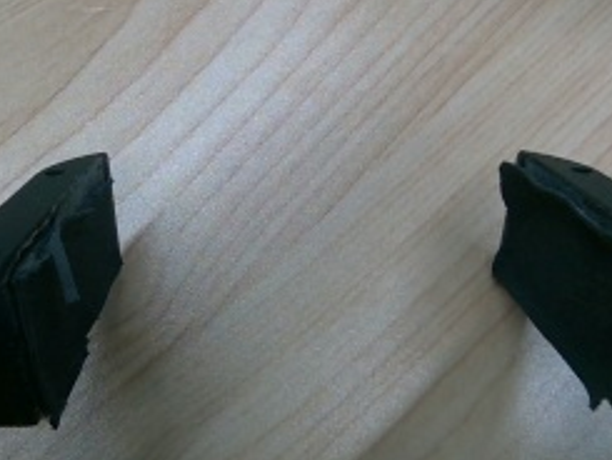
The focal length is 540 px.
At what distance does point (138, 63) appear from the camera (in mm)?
118

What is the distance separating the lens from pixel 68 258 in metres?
0.07

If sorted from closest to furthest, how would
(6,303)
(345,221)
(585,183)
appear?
(6,303) → (585,183) → (345,221)

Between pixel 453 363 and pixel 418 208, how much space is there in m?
0.03

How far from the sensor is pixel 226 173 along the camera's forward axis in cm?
10.9

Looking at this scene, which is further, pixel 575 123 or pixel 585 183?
pixel 575 123

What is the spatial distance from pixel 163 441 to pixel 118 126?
6.3 centimetres

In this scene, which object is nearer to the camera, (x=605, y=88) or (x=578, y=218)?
(x=578, y=218)

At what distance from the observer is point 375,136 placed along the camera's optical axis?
115mm

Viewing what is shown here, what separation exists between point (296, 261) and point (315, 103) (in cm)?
3.6

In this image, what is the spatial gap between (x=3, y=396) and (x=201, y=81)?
0.08 meters

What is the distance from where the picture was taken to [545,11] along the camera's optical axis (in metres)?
0.13

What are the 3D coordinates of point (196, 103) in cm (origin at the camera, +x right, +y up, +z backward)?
(-2.4, 2.7, -11.5)

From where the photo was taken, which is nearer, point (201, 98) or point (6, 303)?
point (6, 303)

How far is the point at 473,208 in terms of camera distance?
0.359 ft

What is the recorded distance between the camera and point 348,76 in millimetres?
120

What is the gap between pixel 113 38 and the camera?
0.12 metres

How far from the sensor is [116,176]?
108 millimetres

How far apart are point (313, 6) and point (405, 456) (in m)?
0.10

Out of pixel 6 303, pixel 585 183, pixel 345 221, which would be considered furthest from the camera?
pixel 345 221

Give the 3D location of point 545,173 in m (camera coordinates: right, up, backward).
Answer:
(0.037, 0.009, -0.087)

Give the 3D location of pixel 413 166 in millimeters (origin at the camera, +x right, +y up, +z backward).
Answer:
(22, 13, -112)

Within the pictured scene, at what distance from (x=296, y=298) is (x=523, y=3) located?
9.2cm
